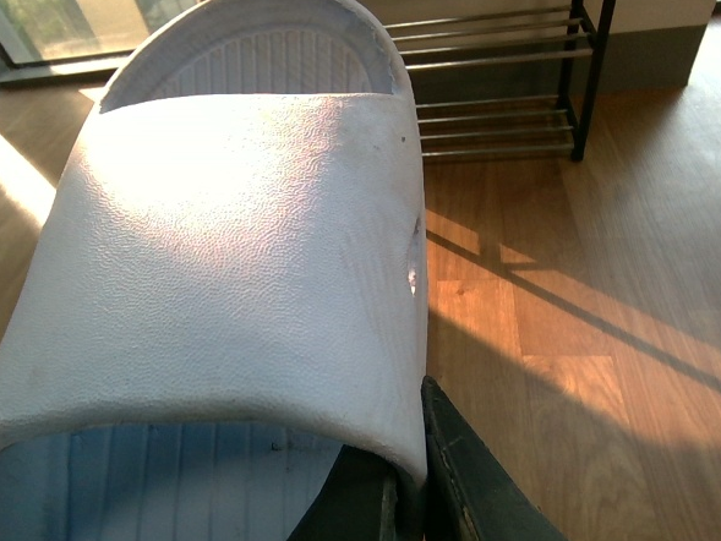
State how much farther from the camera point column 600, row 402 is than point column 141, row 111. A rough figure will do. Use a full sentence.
The depth gap between point column 141, row 111 and the farther point column 600, row 402 is 43 cm.

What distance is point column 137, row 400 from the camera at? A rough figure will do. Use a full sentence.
The camera is separated from point column 137, row 400 by 6 cm.

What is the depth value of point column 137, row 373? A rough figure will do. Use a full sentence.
From the lens, point column 137, row 373 is about 6 cm away.

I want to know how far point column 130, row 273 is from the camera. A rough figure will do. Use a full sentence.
From the lens, point column 130, row 273 is about 7 cm away.

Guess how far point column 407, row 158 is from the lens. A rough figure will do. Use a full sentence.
In this image, the depth of point column 407, row 158 is roughly 10 cm.

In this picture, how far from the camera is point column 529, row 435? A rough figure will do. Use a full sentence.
From where the picture was taken, point column 529, row 435 is about 52 cm away.

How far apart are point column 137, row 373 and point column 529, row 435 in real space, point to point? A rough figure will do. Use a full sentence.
In the real scene, point column 137, row 373 and point column 529, row 435 are separated by 53 cm, point to point.

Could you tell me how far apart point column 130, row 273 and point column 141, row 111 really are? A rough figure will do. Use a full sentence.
In the real scene, point column 130, row 273 and point column 141, row 111 are separated by 4 cm, point to point.

